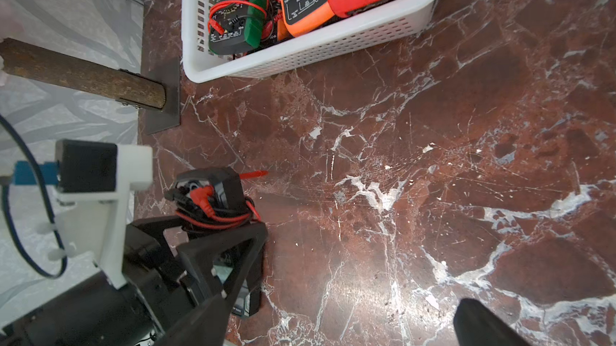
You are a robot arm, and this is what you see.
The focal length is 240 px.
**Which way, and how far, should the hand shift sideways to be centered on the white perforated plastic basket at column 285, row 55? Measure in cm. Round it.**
6 left

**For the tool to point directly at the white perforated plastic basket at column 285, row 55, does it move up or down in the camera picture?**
up

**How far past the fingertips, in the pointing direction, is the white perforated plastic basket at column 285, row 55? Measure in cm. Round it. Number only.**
21

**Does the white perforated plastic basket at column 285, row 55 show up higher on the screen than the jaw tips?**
yes

